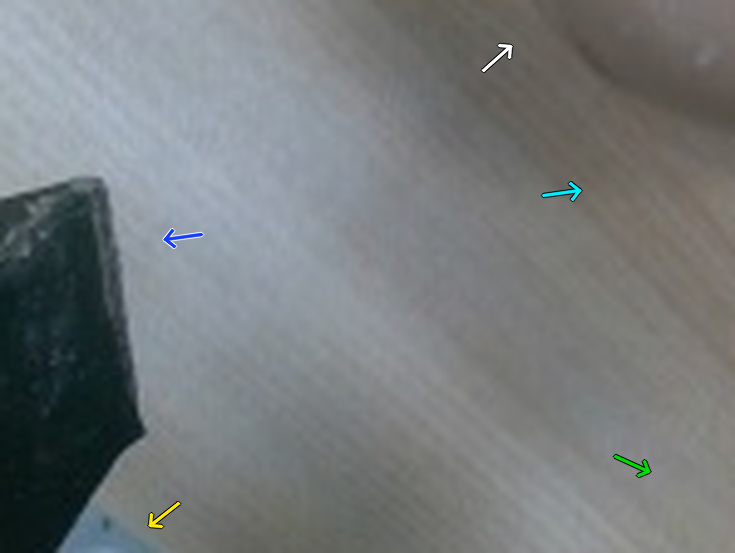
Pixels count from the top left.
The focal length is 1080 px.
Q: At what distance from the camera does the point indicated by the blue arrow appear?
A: 145 millimetres
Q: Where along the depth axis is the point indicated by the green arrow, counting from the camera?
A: 149 millimetres
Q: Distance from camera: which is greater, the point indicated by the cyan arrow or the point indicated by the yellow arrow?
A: the point indicated by the yellow arrow
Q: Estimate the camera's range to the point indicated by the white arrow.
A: 125 millimetres
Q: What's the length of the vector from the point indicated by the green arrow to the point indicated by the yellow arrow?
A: 72 millimetres
